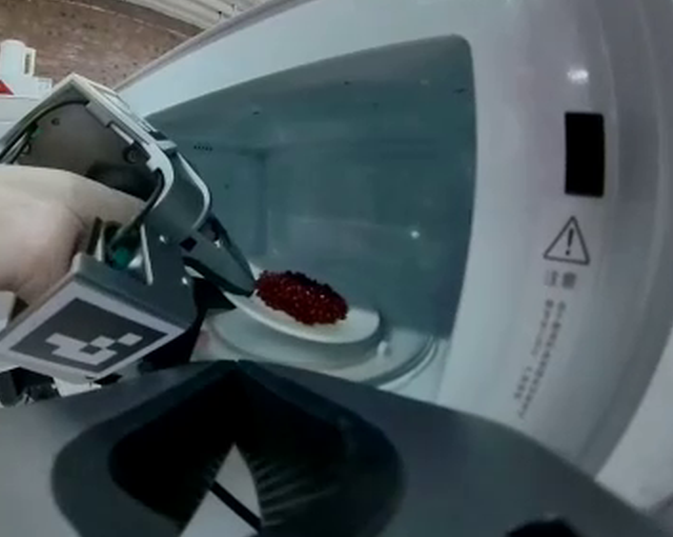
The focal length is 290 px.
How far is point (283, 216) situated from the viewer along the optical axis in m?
0.429

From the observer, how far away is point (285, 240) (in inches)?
17.26

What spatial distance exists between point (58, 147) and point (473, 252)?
194 mm

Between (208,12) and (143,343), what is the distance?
2.873m

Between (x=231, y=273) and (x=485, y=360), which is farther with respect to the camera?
(x=231, y=273)

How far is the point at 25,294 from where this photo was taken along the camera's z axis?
2.55 inches

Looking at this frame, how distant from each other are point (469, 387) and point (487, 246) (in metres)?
0.043

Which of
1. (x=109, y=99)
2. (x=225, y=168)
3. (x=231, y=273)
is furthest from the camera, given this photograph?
(x=225, y=168)

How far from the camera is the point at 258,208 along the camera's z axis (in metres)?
0.417

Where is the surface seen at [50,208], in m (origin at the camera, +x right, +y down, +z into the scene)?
(-0.108, -0.020, 0.073)

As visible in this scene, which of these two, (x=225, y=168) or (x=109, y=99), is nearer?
(x=109, y=99)

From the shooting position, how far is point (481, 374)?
0.088 m

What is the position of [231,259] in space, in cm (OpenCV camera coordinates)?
(-7.3, -0.5, 19.6)

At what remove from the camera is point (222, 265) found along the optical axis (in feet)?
0.620

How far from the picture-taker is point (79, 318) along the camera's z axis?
0.219 feet

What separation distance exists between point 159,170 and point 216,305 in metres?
0.121

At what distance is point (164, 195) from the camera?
0.108 metres

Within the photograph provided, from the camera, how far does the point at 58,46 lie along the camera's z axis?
0.933 meters

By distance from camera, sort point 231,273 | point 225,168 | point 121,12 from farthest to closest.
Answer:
point 121,12
point 225,168
point 231,273

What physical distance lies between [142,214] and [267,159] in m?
0.332

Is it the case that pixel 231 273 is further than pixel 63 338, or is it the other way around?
pixel 231 273

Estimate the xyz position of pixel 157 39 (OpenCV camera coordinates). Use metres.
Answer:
(-1.339, -1.884, 1.567)

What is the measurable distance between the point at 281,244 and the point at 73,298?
1.266 feet
